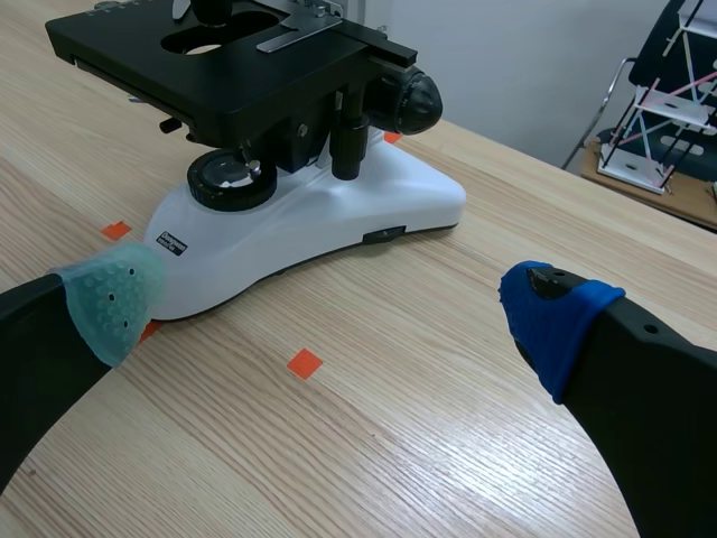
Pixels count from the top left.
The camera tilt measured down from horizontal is 49 deg.
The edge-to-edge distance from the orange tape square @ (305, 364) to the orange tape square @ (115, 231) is 0.195 m.
